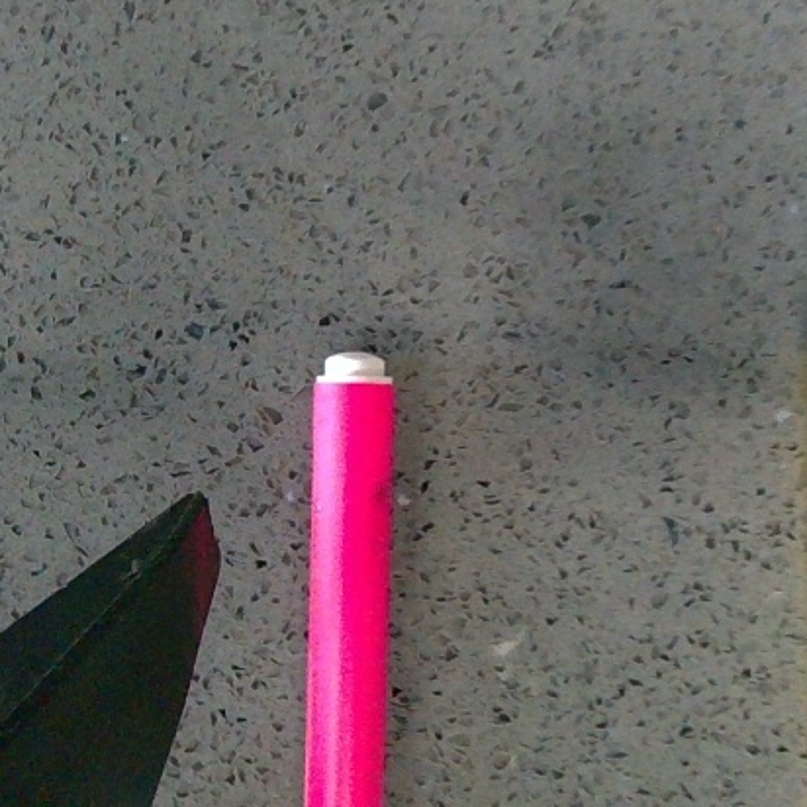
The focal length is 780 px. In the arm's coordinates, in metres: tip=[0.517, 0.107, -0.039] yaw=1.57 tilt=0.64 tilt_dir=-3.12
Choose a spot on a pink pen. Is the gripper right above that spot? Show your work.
Pink pen: at (353, 396)
Spot straight below the gripper: (502, 493)
Error right in the image ≈ -0.028 m
Error up in the image ≈ 0.018 m
Image right, in the arm's axes = (cos(yaw), sin(yaw)) = (cos(1.57), sin(1.57)) = (0.001, 1.000)
Image up, in the arm's axes = (-sin(yaw), cos(yaw)) = (-1.000, 0.001)
Move = error right * image right + error up * image up = -0.028 * (0.001, 1.000) + 0.018 * (-1.000, 0.001) = (-0.018, -0.028) m
Goal = tip + move = (0.517, 0.107) + (-0.018, -0.028) = (0.499, 0.079) m
Distance to move = sqrt((-0.018)^2 + (-0.028)^2) = 0.033 m
Lined up (within 0.02 m)? 0.033 >= 0.02, so no
